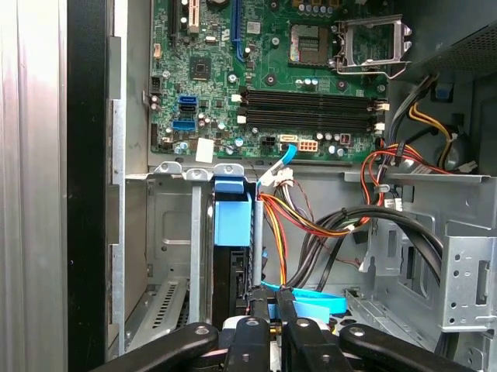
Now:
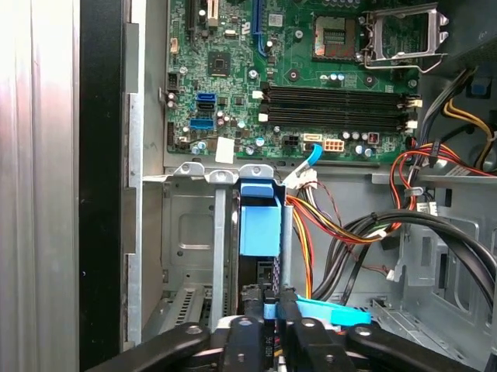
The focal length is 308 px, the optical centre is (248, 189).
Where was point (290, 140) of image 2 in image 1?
[268, 141]
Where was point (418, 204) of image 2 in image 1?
[386, 201]
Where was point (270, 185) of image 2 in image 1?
[241, 182]
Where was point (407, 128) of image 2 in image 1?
[376, 129]
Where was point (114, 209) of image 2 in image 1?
[99, 204]
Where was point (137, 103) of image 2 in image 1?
[120, 108]
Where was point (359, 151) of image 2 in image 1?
[331, 151]
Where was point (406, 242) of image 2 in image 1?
[374, 235]
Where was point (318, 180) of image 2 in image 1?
[294, 179]
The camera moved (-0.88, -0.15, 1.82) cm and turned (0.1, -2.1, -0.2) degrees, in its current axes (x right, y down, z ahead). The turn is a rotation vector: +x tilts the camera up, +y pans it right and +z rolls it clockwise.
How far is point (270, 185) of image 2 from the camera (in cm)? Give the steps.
In image 1: (241, 182)
Lens distortion: small
With the camera's turn undone = (241, 182) rotated by (-0.1, 2.1, 0.2) degrees = (252, 183)
Shift in x = 252 - 270 = -18 px
Pixels from centre = 252 - 248 = 4 px
Depth = (focal length * move right - pixels from centre * move ahead) / shift = (308 * (-0.88) - 4 * 1.82) / (-18) = (-271.04 - 7.28) / (-18) = -278.32 / (-18) = 15.5 cm
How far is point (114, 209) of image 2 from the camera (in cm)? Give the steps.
In image 1: (99, 204)
Lens distortion: small
With the camera's turn undone = (99, 204) rotated by (-0.1, 2.1, 0.2) degrees = (113, 204)
Shift in y = 204 - 209 = -5 px, too small to triangulate
Depth by eye: about 14.0 cm
